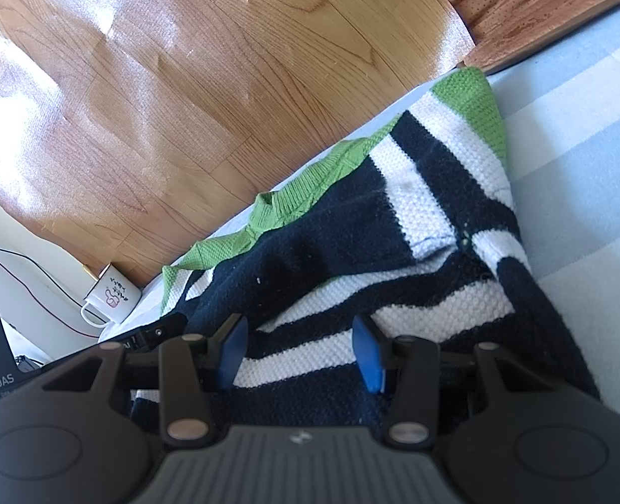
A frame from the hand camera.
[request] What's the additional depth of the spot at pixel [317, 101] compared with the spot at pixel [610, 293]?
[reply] roughly 0.300 m
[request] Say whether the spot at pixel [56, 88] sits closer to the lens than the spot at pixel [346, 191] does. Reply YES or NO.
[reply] NO
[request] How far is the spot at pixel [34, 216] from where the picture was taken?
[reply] roughly 0.560 m
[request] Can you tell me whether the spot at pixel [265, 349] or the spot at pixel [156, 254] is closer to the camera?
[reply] the spot at pixel [265, 349]
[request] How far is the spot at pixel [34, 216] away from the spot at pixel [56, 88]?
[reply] roughly 0.285 m
